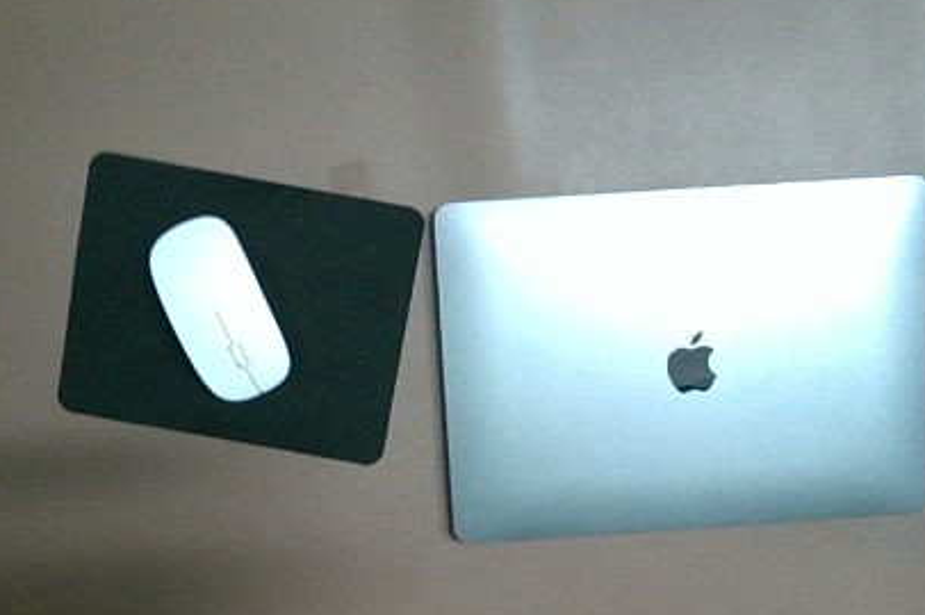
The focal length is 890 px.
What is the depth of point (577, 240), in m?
0.537
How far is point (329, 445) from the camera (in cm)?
55.4
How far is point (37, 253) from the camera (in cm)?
53.9
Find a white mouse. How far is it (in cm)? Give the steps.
Pixel: (208, 288)
Edge pixels: (178, 224), (257, 396)
Size in pixels = √((257 − 178)² + (396 − 224)²) = 189 px
Actual size ≈ 11.2 cm
Depth = focal length × actual size ÷ size in pixels = 890 × 11.2 ÷ 189 = 52.7 cm
